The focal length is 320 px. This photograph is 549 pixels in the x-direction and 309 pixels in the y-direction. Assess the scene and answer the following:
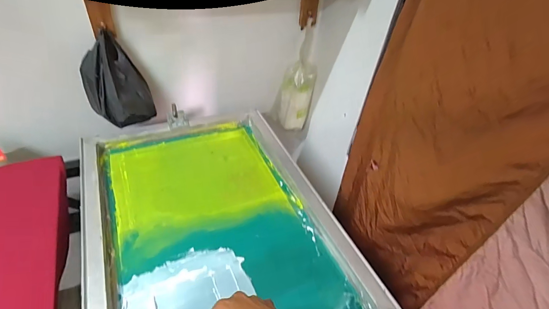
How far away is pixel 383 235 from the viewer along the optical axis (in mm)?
700

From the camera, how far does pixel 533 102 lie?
396 millimetres

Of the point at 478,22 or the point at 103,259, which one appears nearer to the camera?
the point at 478,22

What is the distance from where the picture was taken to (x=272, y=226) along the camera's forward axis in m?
0.66

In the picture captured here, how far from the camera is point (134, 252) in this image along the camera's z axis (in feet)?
1.94

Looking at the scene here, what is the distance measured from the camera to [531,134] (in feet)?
1.33

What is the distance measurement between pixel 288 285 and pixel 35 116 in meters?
1.36

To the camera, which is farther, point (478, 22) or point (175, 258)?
point (175, 258)

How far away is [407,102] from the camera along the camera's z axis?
22.12 inches

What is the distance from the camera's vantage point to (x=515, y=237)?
443 mm

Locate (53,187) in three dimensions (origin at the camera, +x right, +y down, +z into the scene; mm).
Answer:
(-489, 72, 708)

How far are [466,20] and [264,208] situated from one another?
0.48 meters

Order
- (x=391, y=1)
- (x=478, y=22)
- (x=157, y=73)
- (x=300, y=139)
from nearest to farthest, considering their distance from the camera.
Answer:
1. (x=478, y=22)
2. (x=391, y=1)
3. (x=157, y=73)
4. (x=300, y=139)

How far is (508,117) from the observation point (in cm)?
42.5

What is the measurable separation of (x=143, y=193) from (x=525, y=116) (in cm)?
68.7

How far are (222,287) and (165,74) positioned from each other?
594 mm

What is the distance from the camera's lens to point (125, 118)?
2.700ft

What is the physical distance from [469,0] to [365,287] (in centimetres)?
46.2

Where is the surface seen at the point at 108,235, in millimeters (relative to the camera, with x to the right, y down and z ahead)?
(-318, 155, 612)

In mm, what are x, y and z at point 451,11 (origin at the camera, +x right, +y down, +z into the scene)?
(249, -201, 458)

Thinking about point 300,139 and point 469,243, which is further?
point 300,139

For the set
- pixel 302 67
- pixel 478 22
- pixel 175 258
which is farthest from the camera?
pixel 302 67

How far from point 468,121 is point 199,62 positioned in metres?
0.69
